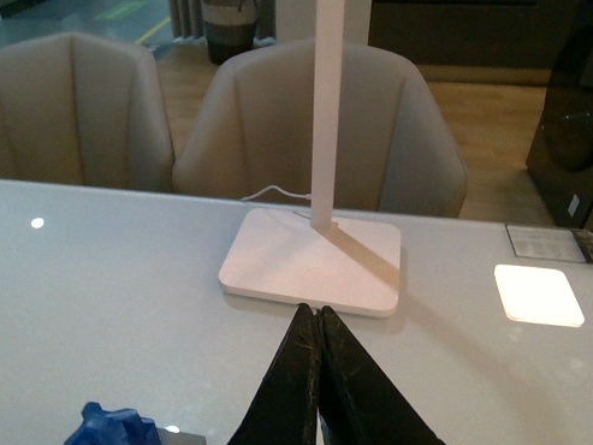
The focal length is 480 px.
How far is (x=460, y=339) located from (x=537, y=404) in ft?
0.310

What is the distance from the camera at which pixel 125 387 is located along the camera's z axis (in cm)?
47.3

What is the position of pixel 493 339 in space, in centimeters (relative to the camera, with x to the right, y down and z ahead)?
(21.7, 12.9, 53.8)

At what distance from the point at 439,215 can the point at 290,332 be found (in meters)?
0.754

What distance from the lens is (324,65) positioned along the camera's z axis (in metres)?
0.502

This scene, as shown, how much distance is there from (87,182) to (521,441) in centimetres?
84.1

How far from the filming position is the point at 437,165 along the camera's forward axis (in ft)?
2.613

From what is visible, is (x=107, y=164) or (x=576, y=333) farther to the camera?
(x=107, y=164)

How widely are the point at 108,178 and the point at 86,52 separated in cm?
24.0

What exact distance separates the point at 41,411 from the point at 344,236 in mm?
395

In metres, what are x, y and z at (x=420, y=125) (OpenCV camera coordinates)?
(0.208, -0.163, 0.812)

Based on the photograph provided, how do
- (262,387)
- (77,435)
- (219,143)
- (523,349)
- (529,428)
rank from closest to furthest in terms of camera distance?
(262,387) < (77,435) < (529,428) < (523,349) < (219,143)

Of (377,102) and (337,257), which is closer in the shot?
(337,257)

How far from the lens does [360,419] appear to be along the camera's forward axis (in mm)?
69

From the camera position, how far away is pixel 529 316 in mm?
564

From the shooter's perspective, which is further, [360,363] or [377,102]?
[377,102]

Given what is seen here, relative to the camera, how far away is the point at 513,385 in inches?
19.43

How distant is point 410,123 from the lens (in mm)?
820

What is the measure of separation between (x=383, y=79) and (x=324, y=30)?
0.378 meters

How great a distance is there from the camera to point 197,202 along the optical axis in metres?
0.748

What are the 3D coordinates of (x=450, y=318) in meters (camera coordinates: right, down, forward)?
(0.177, 0.110, 0.562)

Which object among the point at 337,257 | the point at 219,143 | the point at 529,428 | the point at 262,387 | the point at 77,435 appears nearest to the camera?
the point at 262,387

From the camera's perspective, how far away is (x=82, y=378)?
0.480 metres
